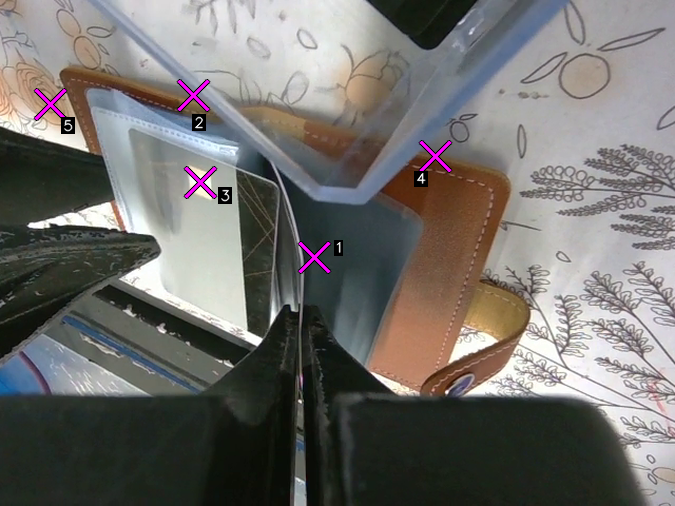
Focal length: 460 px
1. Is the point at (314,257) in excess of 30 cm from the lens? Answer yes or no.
No.
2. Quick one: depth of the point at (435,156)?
Approximately 12.3 cm.
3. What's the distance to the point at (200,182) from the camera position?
Approximately 15.4 cm.
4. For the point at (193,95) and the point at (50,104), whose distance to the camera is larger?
The point at (50,104).
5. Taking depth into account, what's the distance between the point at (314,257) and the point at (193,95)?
Approximately 6.7 cm.
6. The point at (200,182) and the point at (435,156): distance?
Approximately 7.9 cm.
